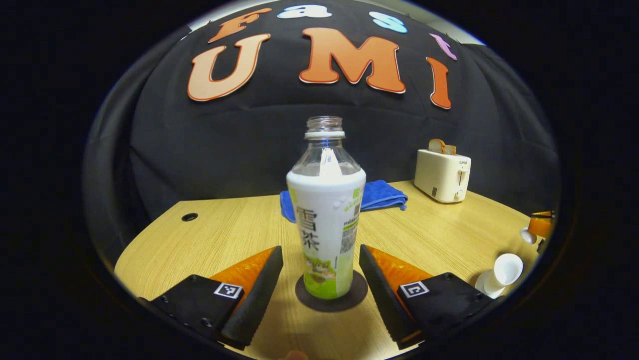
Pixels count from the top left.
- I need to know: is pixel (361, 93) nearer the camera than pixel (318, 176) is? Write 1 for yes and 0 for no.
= 0
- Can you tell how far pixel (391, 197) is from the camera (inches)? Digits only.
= 14.5
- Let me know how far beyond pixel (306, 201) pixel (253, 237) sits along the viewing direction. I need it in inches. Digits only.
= 6.8
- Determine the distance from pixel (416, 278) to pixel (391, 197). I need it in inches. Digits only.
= 12.5
